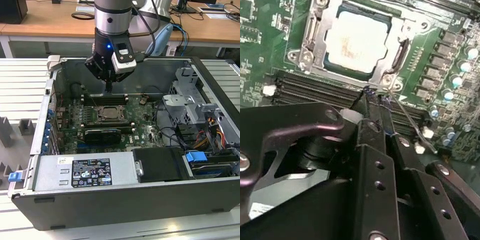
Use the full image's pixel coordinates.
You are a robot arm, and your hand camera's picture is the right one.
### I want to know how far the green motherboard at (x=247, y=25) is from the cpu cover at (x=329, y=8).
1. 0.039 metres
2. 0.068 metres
2

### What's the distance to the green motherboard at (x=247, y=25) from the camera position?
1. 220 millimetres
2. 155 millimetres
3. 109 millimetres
1

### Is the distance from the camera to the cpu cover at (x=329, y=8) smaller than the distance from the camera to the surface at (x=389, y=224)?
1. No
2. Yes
1

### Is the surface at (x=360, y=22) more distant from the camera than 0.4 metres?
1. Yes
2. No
2

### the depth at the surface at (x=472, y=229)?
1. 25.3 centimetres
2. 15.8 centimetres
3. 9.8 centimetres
3

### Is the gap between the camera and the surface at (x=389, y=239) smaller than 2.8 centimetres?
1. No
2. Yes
1

